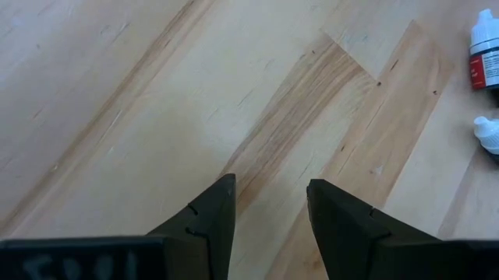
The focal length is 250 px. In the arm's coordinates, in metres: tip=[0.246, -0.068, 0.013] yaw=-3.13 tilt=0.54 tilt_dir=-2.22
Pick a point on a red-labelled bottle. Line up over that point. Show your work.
Red-labelled bottle: at (486, 63)
Where the gripper would land: (264, 184)
Error right in the picture ≈ 0.136 m
Error up in the picture ≈ 0.069 m
Picture right, in the arm's axes = (cos(yaw), sin(yaw)) = (cos(-3.13), sin(-3.13)) = (-1.000, -0.012)
Picture up, in the arm's axes = (-sin(yaw), cos(yaw)) = (0.012, -1.000)
Move = error right · picture right + error up · picture up = 0.136 · (-1.000, -0.012) + 0.069 · (0.012, -1.000) = (-0.135, -0.071) m
Goal = tip + move = (0.246, -0.068) + (-0.135, -0.071) = (0.111, -0.139) m
Distance to move = √((-0.135)² + (-0.071)²) = 0.153 m
Already lined up (within 0.02 m)? 0.153 ≥ 0.02, so no
